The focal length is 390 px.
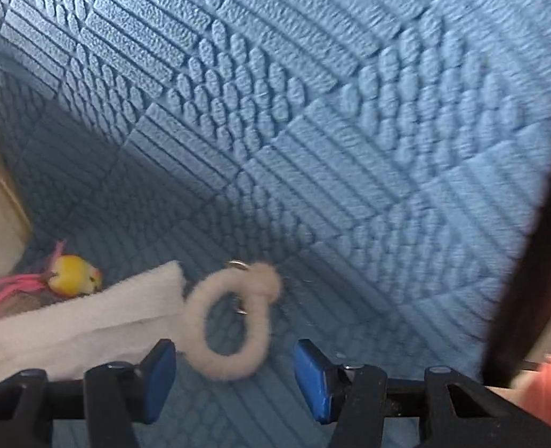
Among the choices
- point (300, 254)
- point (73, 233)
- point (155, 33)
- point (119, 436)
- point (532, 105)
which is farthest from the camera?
point (73, 233)

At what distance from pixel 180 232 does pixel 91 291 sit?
0.257ft

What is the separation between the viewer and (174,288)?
25.7 cm

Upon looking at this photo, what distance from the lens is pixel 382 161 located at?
0.564 feet

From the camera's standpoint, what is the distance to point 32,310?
9.56 inches

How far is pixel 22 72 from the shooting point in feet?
0.70

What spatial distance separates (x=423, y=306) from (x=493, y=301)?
39 millimetres

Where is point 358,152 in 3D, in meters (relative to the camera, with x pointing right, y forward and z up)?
(0.038, 0.175, 0.032)

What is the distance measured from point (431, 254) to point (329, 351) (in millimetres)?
80

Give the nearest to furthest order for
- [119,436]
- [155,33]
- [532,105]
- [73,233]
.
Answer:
[119,436] → [532,105] → [155,33] → [73,233]

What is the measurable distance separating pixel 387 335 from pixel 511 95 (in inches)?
5.77

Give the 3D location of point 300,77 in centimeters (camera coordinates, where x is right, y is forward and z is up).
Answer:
(1.2, 16.6, 6.4)

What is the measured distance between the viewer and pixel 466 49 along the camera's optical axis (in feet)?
0.42

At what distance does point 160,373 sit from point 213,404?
11.9 centimetres

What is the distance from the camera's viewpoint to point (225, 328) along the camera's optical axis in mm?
239

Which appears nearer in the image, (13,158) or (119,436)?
(119,436)

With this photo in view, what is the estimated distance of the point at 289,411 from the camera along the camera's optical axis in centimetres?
19.6

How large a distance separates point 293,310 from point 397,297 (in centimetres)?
6.5

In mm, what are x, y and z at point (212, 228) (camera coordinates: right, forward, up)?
(-39, 247, -3)

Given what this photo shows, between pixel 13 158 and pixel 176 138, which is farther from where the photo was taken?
pixel 13 158

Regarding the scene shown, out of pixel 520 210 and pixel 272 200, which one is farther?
pixel 272 200

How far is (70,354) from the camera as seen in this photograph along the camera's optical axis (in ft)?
0.70

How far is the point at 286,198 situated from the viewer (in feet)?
0.69
